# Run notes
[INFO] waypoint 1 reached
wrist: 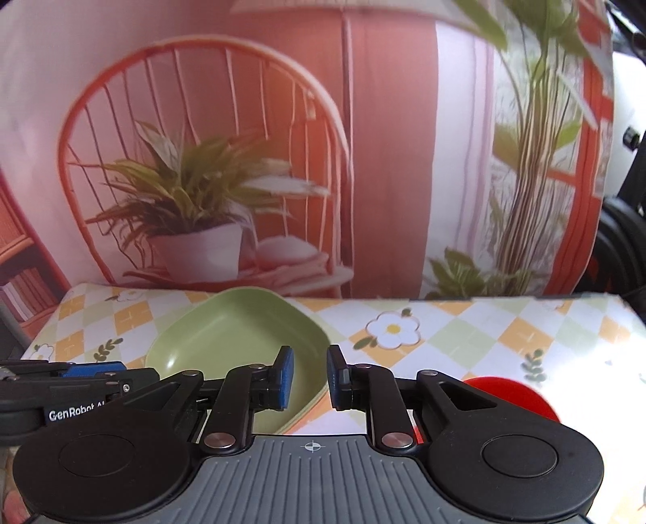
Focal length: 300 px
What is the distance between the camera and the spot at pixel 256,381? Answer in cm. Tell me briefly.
9.3cm.

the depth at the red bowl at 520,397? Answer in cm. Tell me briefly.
Around 16.5cm.

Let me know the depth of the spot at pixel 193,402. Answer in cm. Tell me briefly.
The depth is 7.6cm.

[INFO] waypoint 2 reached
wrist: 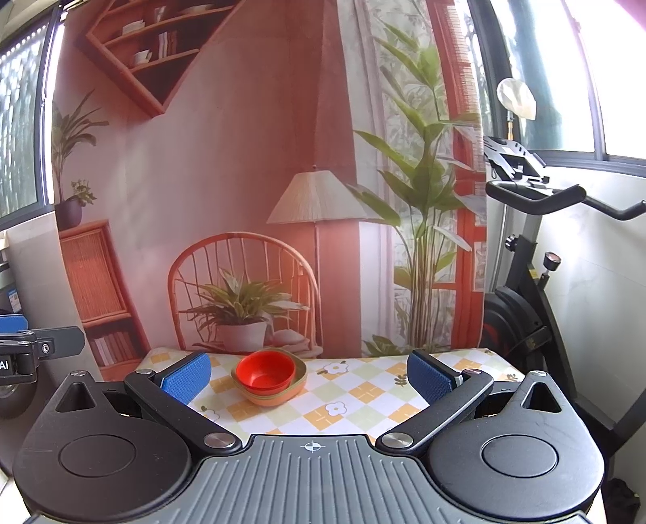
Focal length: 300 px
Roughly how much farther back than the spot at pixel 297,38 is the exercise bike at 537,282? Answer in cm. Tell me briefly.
My estimate is 12.0cm.

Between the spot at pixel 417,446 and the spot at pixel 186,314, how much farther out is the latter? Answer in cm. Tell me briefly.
My estimate is 74.3cm.

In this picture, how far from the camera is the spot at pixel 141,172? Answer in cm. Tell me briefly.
Its depth is about 65.1cm.

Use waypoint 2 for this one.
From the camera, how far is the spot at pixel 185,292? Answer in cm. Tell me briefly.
The camera is 77.2cm from the spot at pixel 185,292.

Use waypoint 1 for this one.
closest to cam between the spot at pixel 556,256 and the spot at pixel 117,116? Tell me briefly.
The spot at pixel 117,116 is closest.

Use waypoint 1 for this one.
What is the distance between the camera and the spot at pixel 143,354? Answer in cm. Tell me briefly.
I'd say 30.7cm.

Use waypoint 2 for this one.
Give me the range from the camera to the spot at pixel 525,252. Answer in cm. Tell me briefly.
73.2cm or so.

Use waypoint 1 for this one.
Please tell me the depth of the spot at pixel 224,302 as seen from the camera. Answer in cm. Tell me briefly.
Around 29.5cm.

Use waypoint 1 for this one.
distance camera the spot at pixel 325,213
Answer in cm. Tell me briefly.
Somewhere near 39.6cm.

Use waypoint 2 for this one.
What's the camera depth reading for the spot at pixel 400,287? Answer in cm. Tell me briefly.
It's 81.4cm away.

